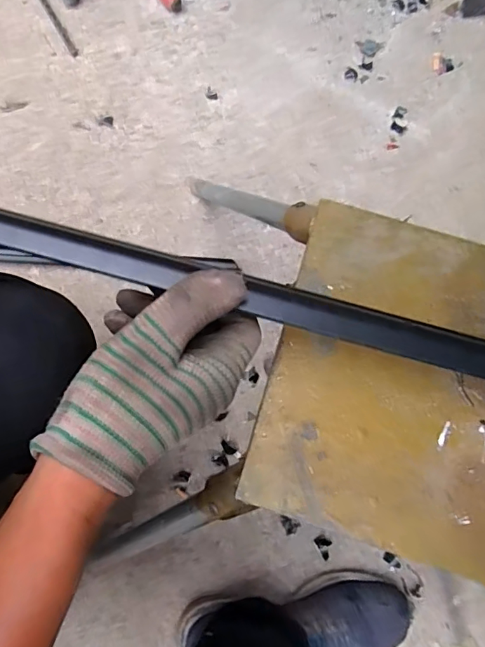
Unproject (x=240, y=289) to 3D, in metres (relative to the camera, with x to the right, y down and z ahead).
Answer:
(-0.002, -0.019, 0.268)

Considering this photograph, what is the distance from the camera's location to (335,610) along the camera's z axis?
616 millimetres

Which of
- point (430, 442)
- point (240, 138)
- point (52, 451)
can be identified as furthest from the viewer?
point (240, 138)

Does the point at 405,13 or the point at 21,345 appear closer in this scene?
the point at 21,345

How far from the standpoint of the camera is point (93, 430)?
233mm

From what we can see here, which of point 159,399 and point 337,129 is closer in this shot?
point 159,399

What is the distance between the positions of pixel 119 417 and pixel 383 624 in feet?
1.821

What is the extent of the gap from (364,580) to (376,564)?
0.026 m

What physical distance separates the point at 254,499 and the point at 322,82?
0.752 m

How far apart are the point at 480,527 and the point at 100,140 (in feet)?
2.414

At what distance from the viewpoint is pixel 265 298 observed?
0.283m

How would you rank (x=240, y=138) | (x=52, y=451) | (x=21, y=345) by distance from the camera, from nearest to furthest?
(x=52, y=451)
(x=21, y=345)
(x=240, y=138)

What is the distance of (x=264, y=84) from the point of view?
0.834 metres

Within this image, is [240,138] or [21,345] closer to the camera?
[21,345]

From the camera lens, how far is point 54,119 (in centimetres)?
79.0

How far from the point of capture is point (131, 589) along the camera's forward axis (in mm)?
657

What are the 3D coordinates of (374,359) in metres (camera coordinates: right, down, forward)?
(0.086, 0.023, 0.344)

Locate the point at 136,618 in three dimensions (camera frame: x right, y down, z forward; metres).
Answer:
(-0.140, 0.381, 0.654)

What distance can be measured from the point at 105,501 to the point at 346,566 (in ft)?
1.770

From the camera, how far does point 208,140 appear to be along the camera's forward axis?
801 millimetres

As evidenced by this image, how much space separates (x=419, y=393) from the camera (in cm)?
34.4

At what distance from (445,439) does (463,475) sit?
2.4cm

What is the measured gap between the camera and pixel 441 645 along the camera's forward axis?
67.8cm
